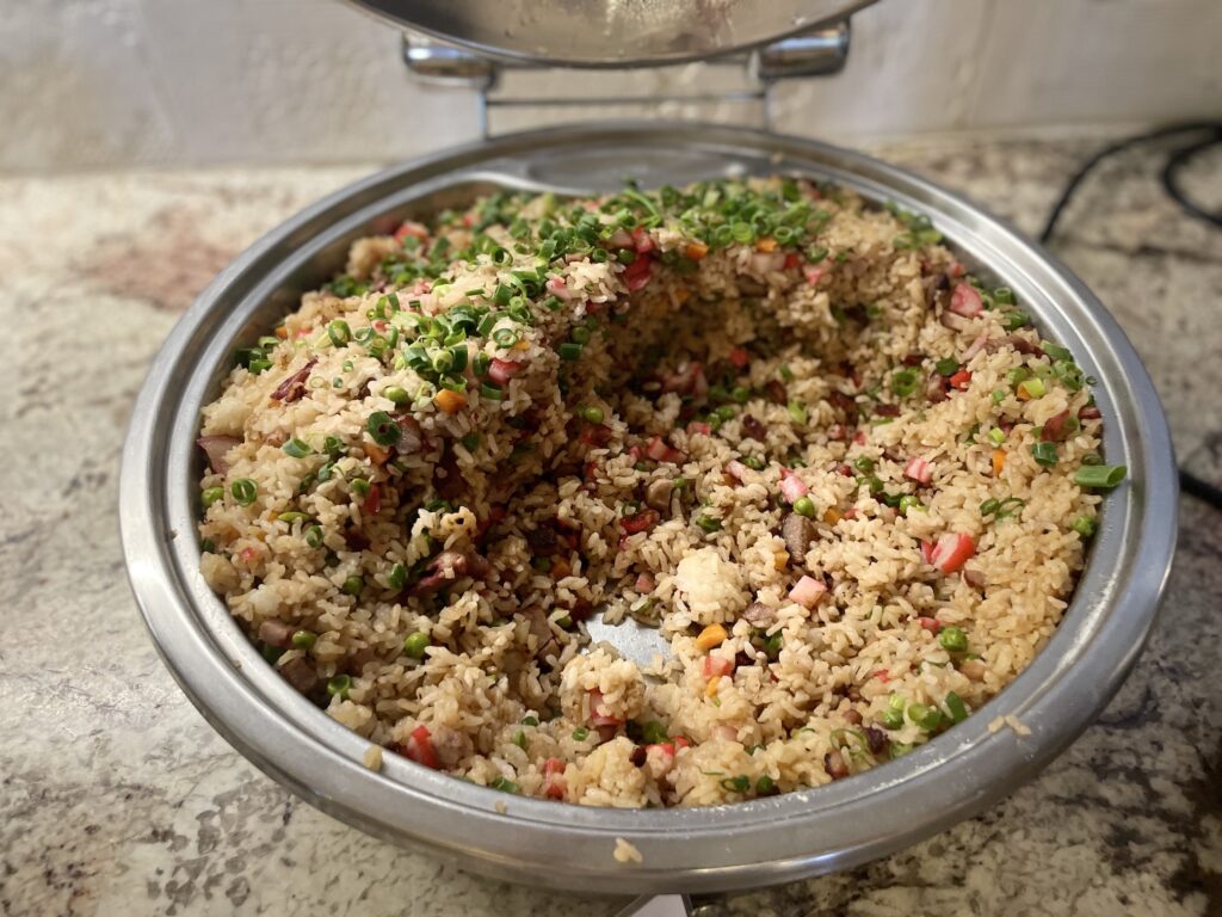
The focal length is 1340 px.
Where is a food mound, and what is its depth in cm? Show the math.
Location: (654, 493)
Endpoints: (207, 500), (1116, 478)
Span in pixels = √((1116 − 207)² + (500 − 478)²) = 909 px
Physical span ≈ 38.3 cm
Depth = focal length × physical span ÷ span in pixels = 1340 × 38.3 ÷ 909 = 56.5 cm
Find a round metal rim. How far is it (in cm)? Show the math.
Location: (655, 835)
Endpoints: (135, 586), (1161, 586)
Span in pixels = 1161 − 135 = 1026 px
Physical span ≈ 37.3 cm
Depth = focal length × physical span ÷ span in pixels = 1340 × 37.3 ÷ 1026 = 48.7 cm
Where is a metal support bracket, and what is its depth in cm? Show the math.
Location: (752, 69)
Endpoints: (414, 78), (844, 66)
Span in pixels = √((844 − 414)² + (78 − 66)²) = 430 px
Physical span ≈ 21.1 cm
Depth = focal length × physical span ÷ span in pixels = 1340 × 21.1 ÷ 430 = 65.8 cm
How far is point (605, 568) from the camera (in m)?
0.590
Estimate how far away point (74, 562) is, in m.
0.633
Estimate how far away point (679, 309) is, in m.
0.641
